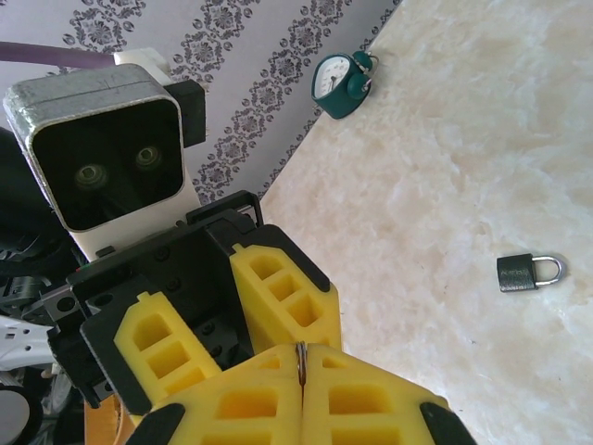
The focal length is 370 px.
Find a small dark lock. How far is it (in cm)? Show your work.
Location: (517, 275)
Endpoints: (528, 254), (532, 290)
Apparent span = √((532 - 528)² + (290 - 254)²) = 36 px
True span ≈ 3.1 cm
Distance = focal length × true span / apparent span = 370 × 3.1 / 36 = 31.9 cm
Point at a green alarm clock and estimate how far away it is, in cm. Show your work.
Location: (343, 81)
Endpoints: (330, 116), (350, 56)
Apparent span = √((350 - 330)² + (116 - 56)²) = 63 px
True span ≈ 9.1 cm
Distance = focal length × true span / apparent span = 370 × 9.1 / 63 = 53.4 cm
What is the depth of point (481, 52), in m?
0.44
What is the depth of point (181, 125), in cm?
12.5
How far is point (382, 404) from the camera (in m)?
0.07
